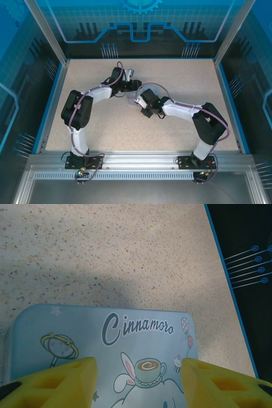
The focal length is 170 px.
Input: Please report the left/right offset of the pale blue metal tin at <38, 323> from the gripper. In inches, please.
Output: 2.0 inches left
